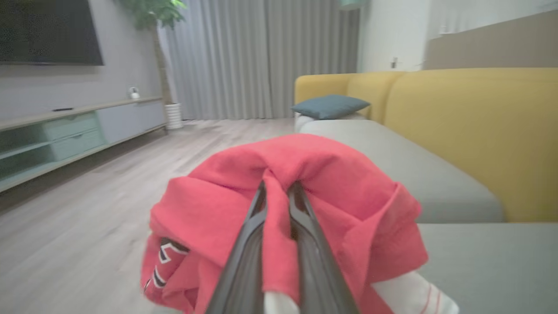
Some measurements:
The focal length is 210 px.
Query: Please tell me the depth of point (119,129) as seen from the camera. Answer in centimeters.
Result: 203.8
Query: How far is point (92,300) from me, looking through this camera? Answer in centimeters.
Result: 69.0
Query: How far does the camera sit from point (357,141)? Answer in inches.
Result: 40.0
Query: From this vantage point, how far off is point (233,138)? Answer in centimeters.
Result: 255.1
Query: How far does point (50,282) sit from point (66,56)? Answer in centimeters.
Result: 197.3
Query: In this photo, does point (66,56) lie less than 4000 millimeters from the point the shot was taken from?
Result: yes
